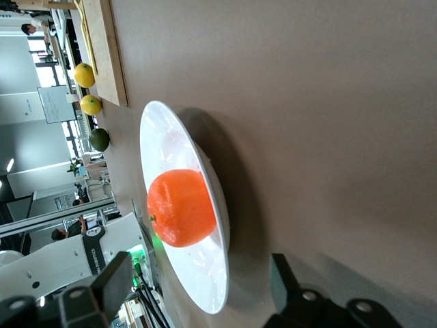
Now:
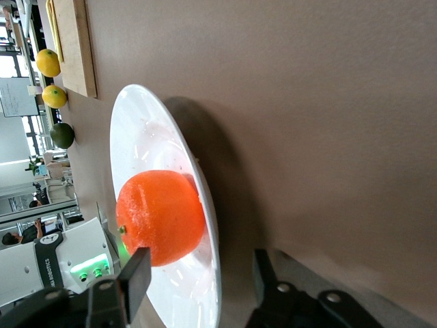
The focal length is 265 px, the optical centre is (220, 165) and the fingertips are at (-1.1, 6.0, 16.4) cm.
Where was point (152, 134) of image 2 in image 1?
[173, 139]
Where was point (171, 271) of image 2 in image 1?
[194, 252]
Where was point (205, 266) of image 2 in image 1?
[220, 248]
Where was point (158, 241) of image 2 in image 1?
[180, 226]
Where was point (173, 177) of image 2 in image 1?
[191, 174]
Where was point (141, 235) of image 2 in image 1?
[166, 221]
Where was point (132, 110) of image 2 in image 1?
[156, 120]
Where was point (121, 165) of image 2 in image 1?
[150, 165]
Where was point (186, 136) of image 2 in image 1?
[199, 141]
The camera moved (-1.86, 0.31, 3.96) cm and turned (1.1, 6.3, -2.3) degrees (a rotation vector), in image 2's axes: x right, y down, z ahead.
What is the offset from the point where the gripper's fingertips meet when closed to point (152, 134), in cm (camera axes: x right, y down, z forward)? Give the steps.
Same point in image 1: (173, 139)
Lens distortion: small
With the camera's turn undone = (173, 139) rotated by (-1.1, -6.3, 2.3) degrees = (143, 141)
Disparity in x = 143 - 152 = -9 px, too small to triangulate
Depth ~ 24.1 cm
Right of the camera = (x - centre x) * depth / focal length = (152 - 220) * 24.1 / 265 = -6.2 cm
Down from the camera = (y - centre y) * depth / focal length = (134 - 165) * 24.1 / 265 = -2.8 cm
Offset = (right, down, depth) - fingertips = (-6.2, -2.8, 24.1) - (-1.1, 6.0, 16.4) = (-5.1, -8.8, 7.7) cm
Would closing now pinch that exact spot? no
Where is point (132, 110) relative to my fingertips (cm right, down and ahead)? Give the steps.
Same point in image 1: (156, 120)
Lens distortion: small
With the camera's turn undone = (156, 120) rotated by (-1.1, -6.3, 2.3) degrees = (126, 121)
Disparity in y = 121 - 110 = 11 px
Pixels from centre = 121 - 165 = -44 px
Depth = (focal length * move down - pixels from centre * move ahead) / disparity = (265 * 0.31 - (-44) * 3.96) / 11 = (82.15 - (-174.24)) / 11 = 256.39 / 11 = 23.3 cm
Right of the camera = (x - centre x) * depth / focal length = (132 - 220) * 23.3 / 265 = -7.7 cm
Down from the camera = (y - centre y) * depth / focal length = (110 - 165) * 23.3 / 265 = -4.8 cm
Offset = (right, down, depth) - fingertips = (-7.7, -4.8, 23.3) - (-1.1, 6.0, 16.4) = (-6.6, -10.8, 6.9) cm
Would closing now pinch that exact spot? no
